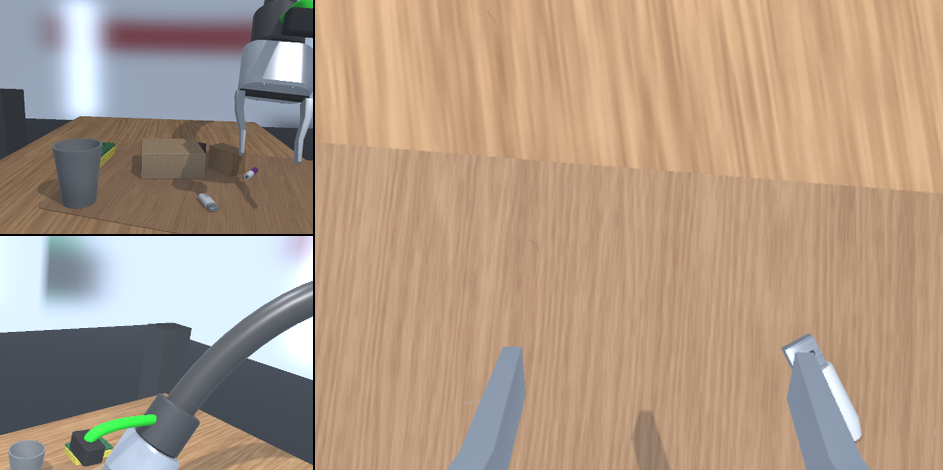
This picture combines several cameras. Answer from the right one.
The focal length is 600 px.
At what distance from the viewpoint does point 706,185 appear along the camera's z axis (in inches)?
8.85

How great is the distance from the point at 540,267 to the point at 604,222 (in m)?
0.03

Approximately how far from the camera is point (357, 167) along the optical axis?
0.712 ft

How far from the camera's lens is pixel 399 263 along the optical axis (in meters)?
0.22

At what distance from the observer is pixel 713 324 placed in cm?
22.5

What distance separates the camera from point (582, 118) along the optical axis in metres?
0.22

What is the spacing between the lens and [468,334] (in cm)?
21.9

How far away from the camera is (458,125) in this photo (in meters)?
0.22

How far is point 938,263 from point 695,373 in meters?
0.10

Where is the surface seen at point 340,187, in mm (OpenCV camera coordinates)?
(-103, -17, 217)

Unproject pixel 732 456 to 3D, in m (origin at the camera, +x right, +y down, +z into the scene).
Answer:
(0.038, 0.081, 0.225)

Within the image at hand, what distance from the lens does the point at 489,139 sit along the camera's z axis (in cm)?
22.1

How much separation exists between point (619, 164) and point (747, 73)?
61 mm

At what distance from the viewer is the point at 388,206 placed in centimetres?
21.8

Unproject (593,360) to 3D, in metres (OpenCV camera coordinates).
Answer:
(-0.013, 0.045, 0.222)
